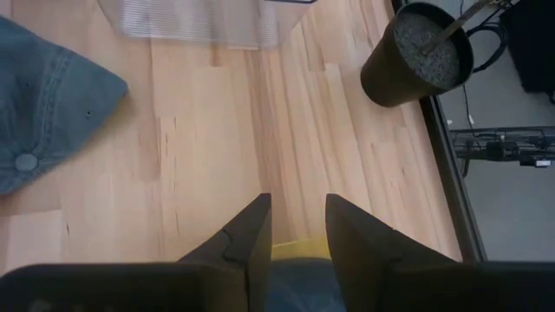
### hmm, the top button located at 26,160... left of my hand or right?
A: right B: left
B

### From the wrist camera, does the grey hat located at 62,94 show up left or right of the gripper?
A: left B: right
A

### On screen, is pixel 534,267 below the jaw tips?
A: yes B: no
A

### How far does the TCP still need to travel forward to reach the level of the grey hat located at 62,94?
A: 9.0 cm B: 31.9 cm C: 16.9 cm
C

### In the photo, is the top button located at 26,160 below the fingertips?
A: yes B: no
B

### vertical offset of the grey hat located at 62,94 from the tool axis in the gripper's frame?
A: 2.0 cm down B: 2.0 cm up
B

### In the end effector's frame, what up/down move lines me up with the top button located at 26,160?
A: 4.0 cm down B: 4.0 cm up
A

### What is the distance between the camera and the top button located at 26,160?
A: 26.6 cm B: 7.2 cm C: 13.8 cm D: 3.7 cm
A

